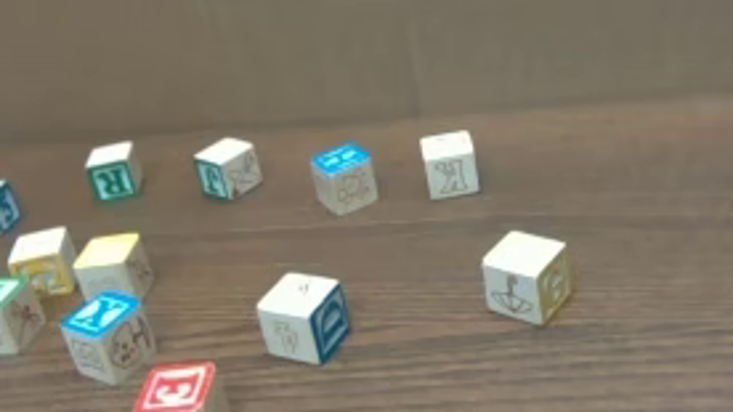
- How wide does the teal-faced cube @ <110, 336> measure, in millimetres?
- roughly 39 mm
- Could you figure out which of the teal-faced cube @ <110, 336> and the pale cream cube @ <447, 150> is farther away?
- the pale cream cube
